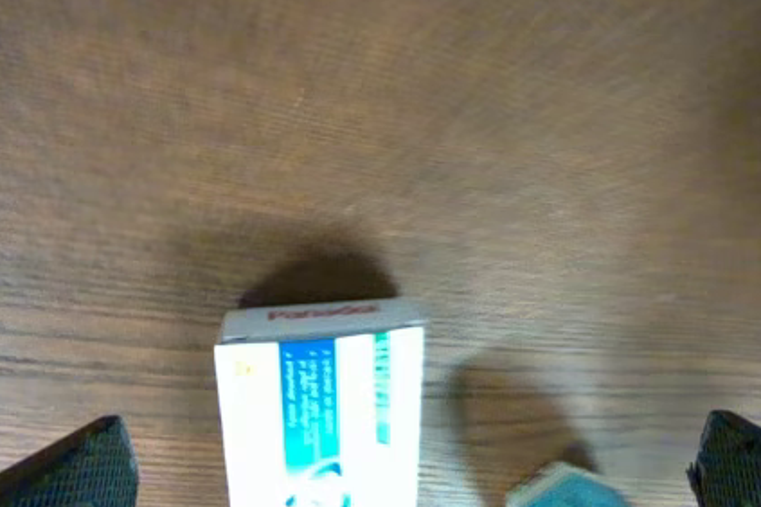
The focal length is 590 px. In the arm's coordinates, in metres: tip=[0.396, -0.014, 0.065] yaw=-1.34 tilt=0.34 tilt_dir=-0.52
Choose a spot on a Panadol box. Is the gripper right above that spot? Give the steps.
Panadol box: pixel (317, 362)
Where the gripper would land: (368, 327)
Gap right in the image ≈ -0.014 m
Gap up in the image ≈ -0.007 m
Image right, in the arm's axes = (cos(yaw), sin(yaw)) = (cos(-1.34), sin(-1.34)) = (0.229, -0.973)
Image up, in the arm's axes = (-sin(yaw), cos(yaw)) = (0.973, 0.229)
Move = gap right × image right + gap up × image up = -0.014 × (0.229, -0.973) + (-0.007) × (0.973, 0.229) = (-0.010, 0.012) m
Goal = tip + move = (0.396, -0.014) + (-0.010, 0.012) = (0.386, -0.002) m
Distance to move = √((-0.010)² + 0.012²) = 0.016 m
Lined up (within 0.02 m)? 0.016 < 0.02, so yes
